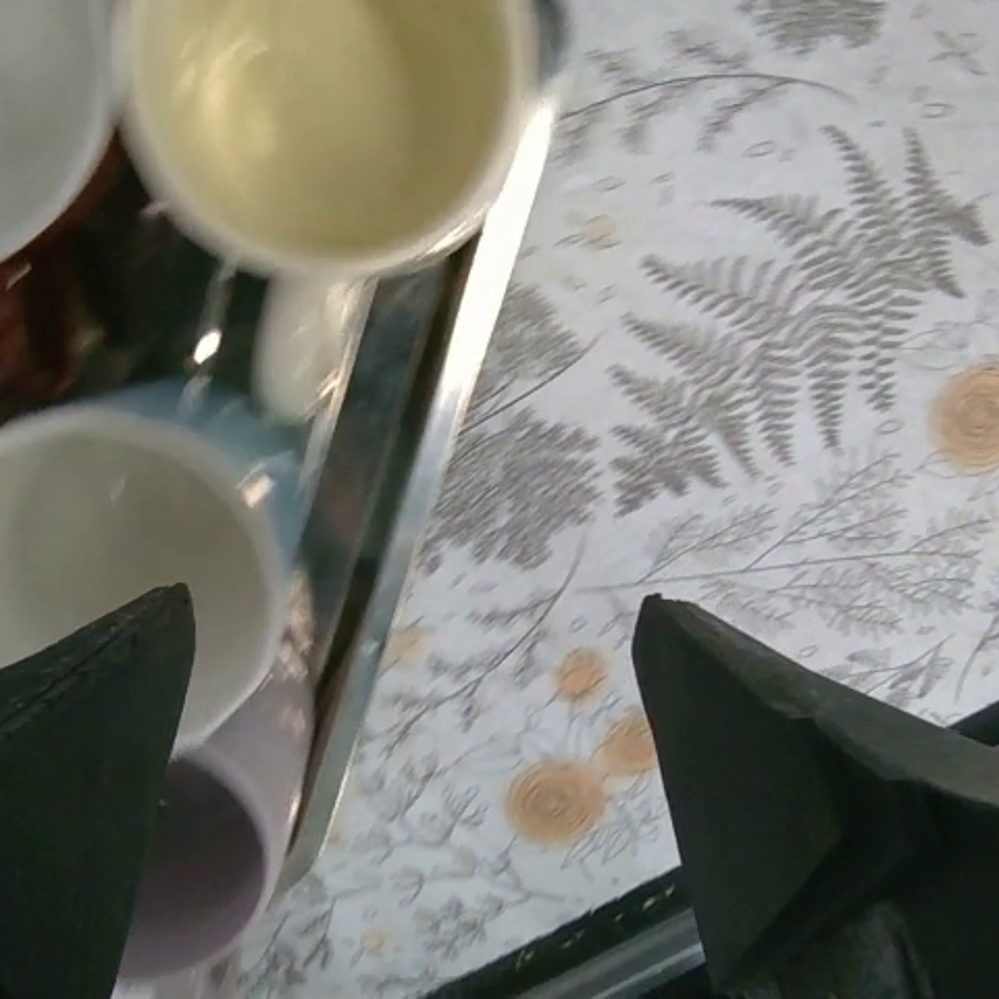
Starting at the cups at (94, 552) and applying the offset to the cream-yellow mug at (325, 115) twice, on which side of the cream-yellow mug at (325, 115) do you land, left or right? Right
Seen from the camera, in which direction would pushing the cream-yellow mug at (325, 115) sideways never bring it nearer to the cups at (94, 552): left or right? Right
